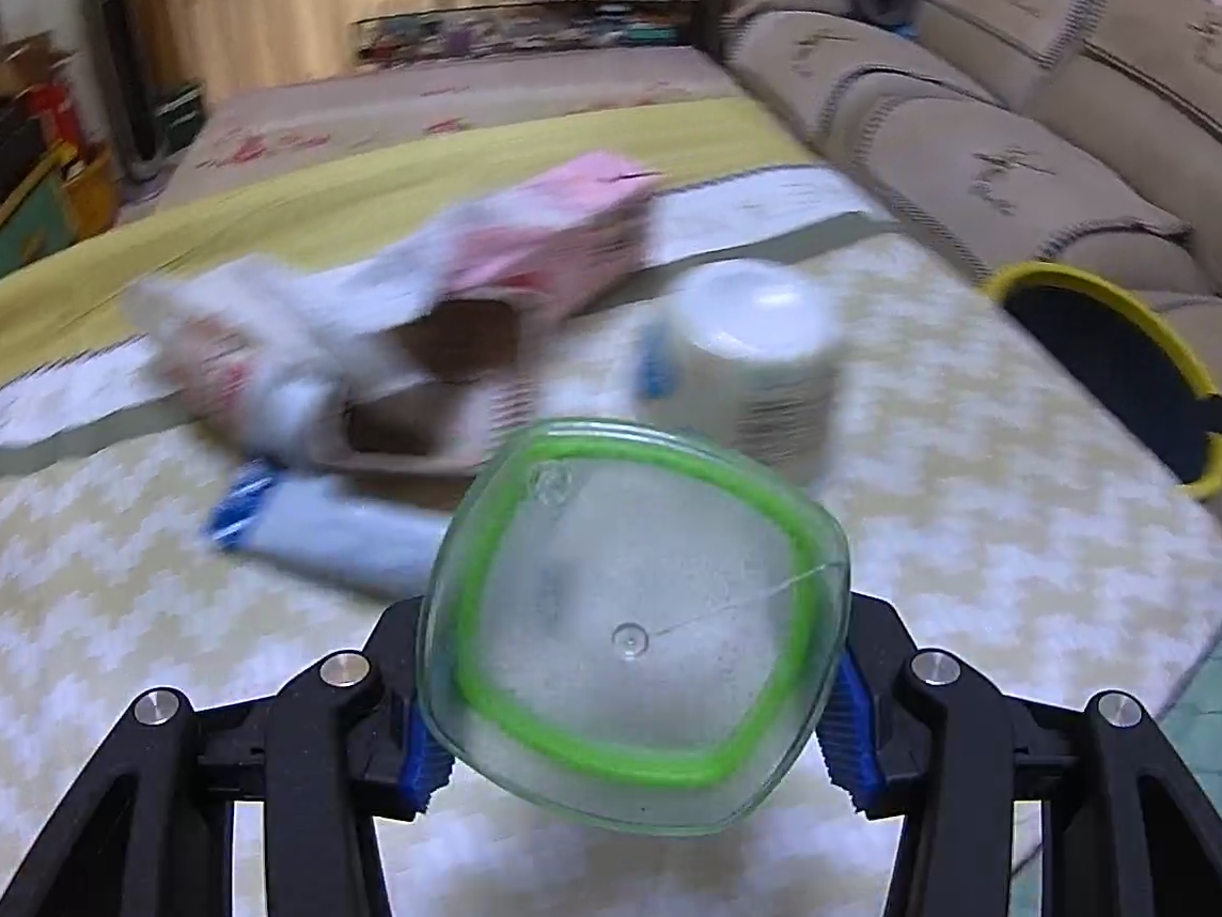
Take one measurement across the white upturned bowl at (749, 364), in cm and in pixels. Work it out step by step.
Physical size: about 7.1 cm
Edges: (654, 317), (838, 396)
Size in the image = sqrt((838 - 654)^2 + (396 - 317)^2) = 200 px
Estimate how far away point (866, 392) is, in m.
0.278
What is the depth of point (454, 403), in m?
0.224
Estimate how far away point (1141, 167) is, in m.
1.180
